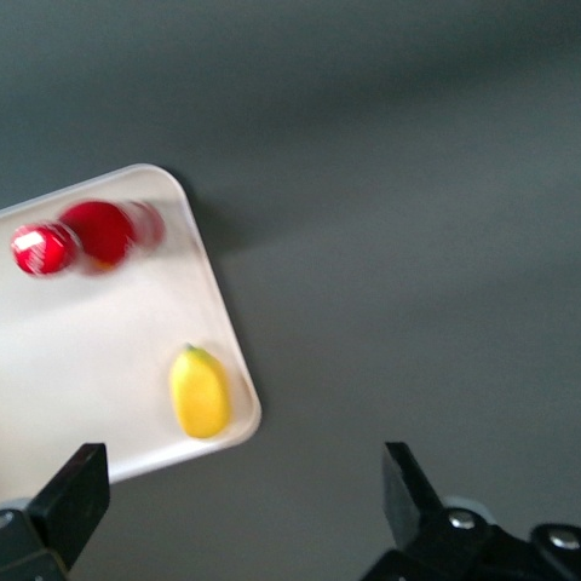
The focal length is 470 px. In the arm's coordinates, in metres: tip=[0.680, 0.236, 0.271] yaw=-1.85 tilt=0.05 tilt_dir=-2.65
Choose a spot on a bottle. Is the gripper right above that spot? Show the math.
Bottle: at (96, 233)
Going straight down, the gripper lands at: (249, 301)
Offset right in the image ~ -0.090 m
Offset up in the image ~ 0.069 m
Image right, in the arm's axes = (cos(yaw), sin(yaw)) = (cos(-1.85), sin(-1.85)) = (-0.276, -0.961)
Image up, in the arm's axes = (-sin(yaw), cos(yaw)) = (0.961, -0.276)
Move = offset right * image right + offset up * image up = -0.090 * (-0.276, -0.961) + 0.069 * (0.961, -0.276) = (0.091, 0.067) m
Target = tip + move = (0.680, 0.236) + (0.091, 0.067) = (0.771, 0.303) m
Length of the move = sqrt(0.091**2 + 0.067**2) = 0.113 m
Lined up (within 0.02 m)? 0.113 >= 0.02, so no
